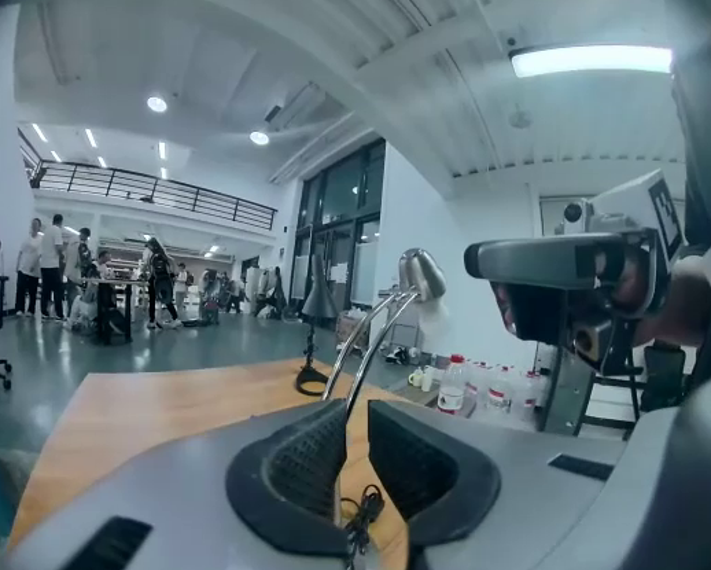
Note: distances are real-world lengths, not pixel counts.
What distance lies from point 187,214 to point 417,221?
5.326 m

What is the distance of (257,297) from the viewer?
17.505ft

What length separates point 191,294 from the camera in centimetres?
410.3

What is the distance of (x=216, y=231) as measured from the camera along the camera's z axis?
4847 millimetres

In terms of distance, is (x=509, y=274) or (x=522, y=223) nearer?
(x=509, y=274)

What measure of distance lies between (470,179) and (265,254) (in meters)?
5.647

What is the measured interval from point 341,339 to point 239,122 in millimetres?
5107

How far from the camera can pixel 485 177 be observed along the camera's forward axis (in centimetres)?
241.9

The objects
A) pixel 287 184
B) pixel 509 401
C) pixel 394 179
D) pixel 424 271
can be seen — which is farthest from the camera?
pixel 287 184

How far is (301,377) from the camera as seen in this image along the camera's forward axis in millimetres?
764

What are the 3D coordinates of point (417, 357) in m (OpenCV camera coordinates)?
(0.873, 1.010, 2.704)

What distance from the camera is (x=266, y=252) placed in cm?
606.7

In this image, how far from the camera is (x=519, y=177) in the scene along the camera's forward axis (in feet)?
6.898

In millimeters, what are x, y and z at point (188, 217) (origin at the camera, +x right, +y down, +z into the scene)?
(-4156, -1752, 4296)

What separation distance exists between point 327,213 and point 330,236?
2.218 ft

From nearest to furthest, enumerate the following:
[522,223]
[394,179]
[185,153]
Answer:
[522,223], [394,179], [185,153]

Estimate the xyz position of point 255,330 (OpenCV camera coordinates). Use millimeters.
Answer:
(-1898, 844, 3657)

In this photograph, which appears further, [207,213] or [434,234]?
[207,213]

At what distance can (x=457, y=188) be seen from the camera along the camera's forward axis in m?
2.672

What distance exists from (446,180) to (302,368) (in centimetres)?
288.1

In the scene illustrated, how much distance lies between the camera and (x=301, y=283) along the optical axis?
5377 mm

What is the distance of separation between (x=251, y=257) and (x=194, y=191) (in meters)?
2.527

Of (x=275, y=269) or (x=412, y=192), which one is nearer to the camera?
(x=412, y=192)
